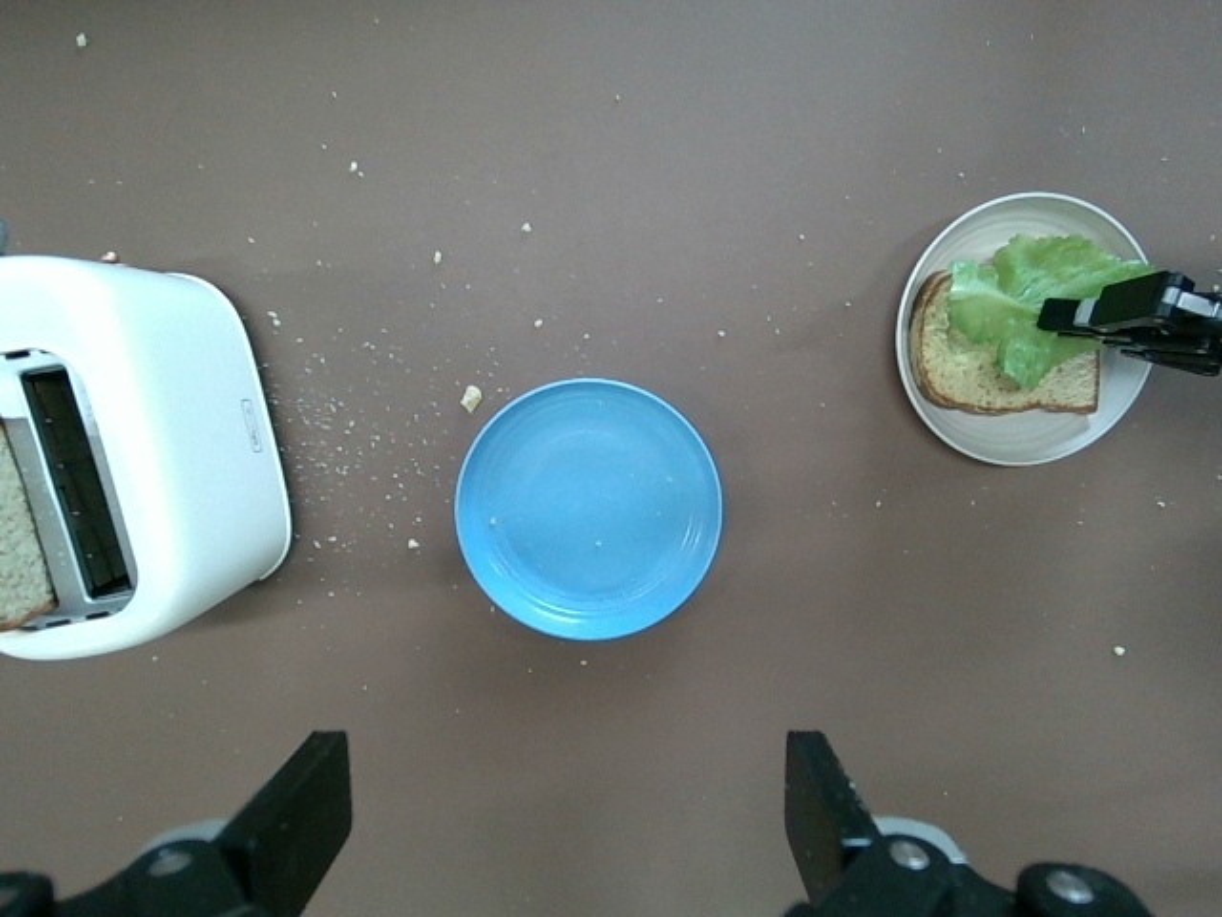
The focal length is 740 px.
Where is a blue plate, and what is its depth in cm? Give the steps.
Position in the image: (587, 505)
Edges: (455, 509), (720, 509)
Size in pixels = 720 - 455 = 265 px
Actual size ~ 19.8 cm
Depth = focal length * actual size / size in pixels = 740 * 19.8 / 265 = 55.3 cm
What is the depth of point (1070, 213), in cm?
53.7
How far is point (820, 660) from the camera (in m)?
0.596
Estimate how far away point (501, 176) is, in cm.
53.6
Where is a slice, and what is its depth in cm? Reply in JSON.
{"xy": [957, 371], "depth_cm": 54.3}
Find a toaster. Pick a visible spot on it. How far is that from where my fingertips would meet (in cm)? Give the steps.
Where the fingertips would meet: pixel (571, 747), depth ~ 16.4 cm
Toaster: pixel (134, 405), depth ~ 39.8 cm
Ahead = object depth - fingertip depth = 39.8 - 16.4 = 23.4 cm
Right of the fingertips ~ -25.1 cm
Down from the fingertips ~ -9.5 cm
Distance = sqrt(ahead**2 + right**2 + down**2) = sqrt(23.4**2 + (-25.1)**2 + (-9.5)**2) = 35.6 cm
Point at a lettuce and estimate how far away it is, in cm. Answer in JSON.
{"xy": [999, 297], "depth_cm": 52.5}
